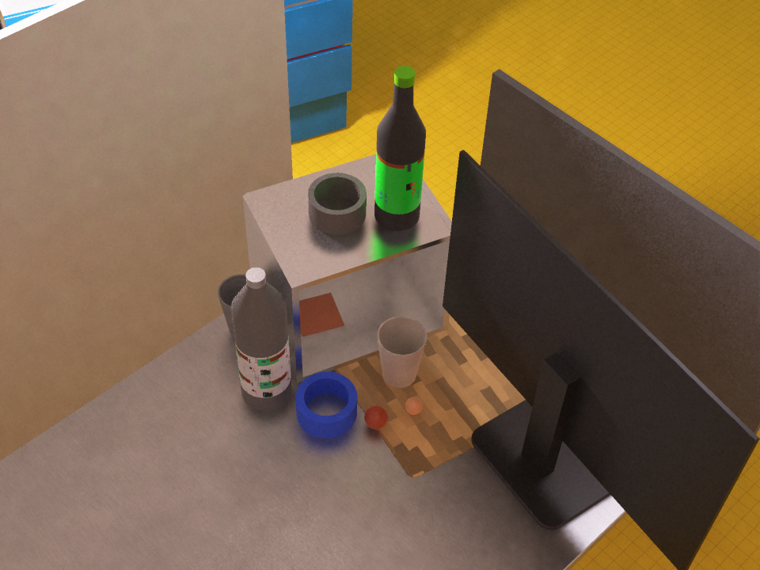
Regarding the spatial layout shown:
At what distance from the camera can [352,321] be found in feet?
6.591

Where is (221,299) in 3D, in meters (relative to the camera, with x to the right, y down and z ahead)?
(-0.276, 0.025, 1.914)

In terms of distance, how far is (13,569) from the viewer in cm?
169.9

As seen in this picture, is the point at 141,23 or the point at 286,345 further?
the point at 141,23

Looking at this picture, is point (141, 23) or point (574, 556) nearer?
point (574, 556)

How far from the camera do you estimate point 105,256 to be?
7.313 feet

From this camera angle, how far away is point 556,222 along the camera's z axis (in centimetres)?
232.6

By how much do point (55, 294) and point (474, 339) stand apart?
873 millimetres

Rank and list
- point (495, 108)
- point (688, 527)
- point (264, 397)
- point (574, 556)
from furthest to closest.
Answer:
point (495, 108), point (264, 397), point (574, 556), point (688, 527)

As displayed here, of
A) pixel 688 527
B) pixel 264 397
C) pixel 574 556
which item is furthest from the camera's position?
pixel 264 397

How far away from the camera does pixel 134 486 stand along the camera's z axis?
1.796 m

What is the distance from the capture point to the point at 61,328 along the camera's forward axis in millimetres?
2266

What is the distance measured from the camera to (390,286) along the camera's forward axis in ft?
6.768

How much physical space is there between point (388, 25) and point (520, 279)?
6.910 feet

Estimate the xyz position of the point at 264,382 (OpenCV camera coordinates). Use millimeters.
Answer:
(-193, 163, 1831)

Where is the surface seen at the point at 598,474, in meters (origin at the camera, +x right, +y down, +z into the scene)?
(0.337, 0.293, 1.698)

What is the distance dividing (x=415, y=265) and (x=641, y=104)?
1.592 m

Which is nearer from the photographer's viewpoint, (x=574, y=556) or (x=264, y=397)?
(x=574, y=556)

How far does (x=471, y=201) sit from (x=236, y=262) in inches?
40.05

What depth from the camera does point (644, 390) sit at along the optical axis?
1.486 meters

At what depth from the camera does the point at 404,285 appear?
81.35 inches

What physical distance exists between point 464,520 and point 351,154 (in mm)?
1612

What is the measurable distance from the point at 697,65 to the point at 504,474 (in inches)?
82.89
